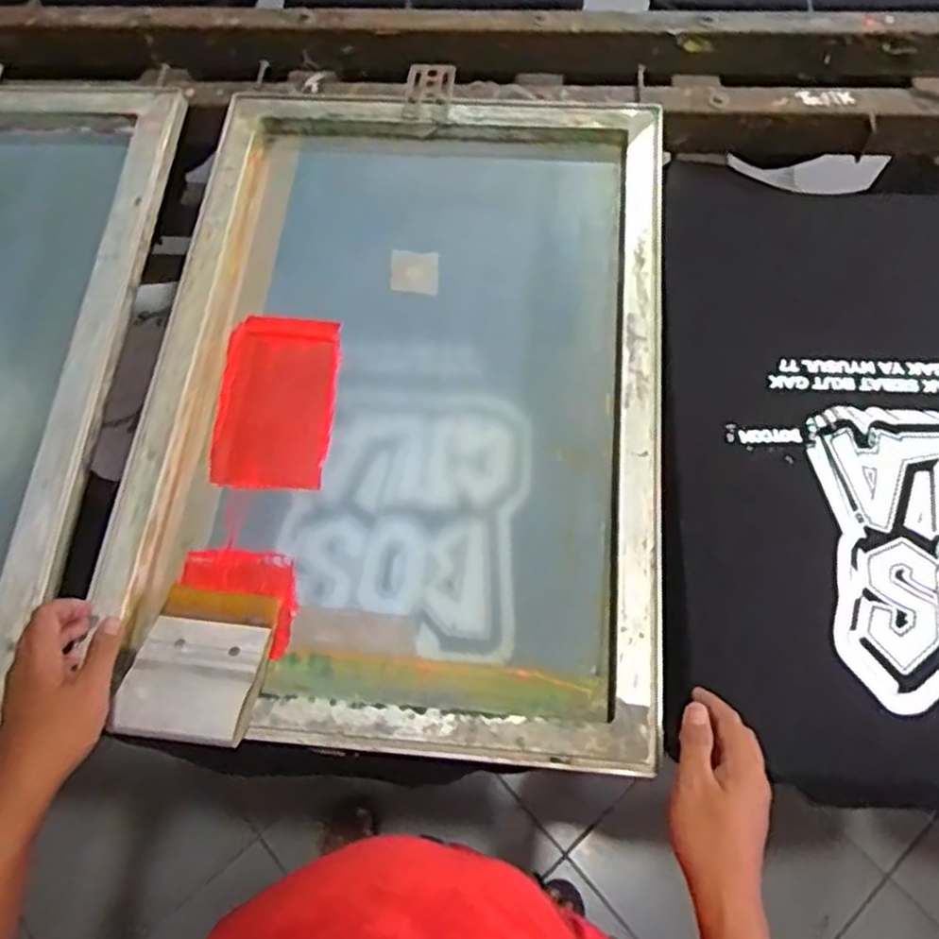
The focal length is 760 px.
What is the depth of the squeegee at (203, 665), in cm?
59.7
